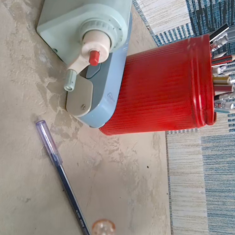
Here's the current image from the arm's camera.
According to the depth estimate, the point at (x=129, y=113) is 27.1cm from the camera.
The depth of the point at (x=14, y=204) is 16.6cm.
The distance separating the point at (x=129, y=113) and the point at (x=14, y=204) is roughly 16.0cm.
